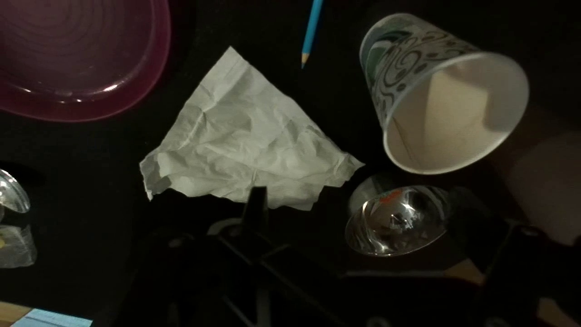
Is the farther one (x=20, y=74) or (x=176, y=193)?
(x=176, y=193)

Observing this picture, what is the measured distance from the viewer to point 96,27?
24.8cm

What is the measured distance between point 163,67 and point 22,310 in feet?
1.62

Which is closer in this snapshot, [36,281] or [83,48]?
[83,48]

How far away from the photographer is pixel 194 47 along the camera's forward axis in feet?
0.88

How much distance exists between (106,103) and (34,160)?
0.12 m

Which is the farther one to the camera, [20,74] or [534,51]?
[534,51]

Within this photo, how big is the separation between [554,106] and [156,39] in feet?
1.29

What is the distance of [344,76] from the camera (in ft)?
0.99

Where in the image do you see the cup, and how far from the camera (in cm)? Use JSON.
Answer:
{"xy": [459, 113], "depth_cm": 20.1}

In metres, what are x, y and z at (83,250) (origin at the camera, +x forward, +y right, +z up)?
(0.424, -0.266, -0.108)

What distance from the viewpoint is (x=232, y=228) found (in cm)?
11.5

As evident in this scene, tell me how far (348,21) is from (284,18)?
2.03 inches

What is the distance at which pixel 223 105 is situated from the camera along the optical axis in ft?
0.96

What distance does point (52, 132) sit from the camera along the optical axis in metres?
0.31

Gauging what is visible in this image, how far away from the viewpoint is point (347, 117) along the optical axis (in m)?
0.33

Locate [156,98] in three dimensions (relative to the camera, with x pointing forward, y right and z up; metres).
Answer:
(0.296, -0.121, 0.059)

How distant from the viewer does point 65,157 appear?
32.8cm
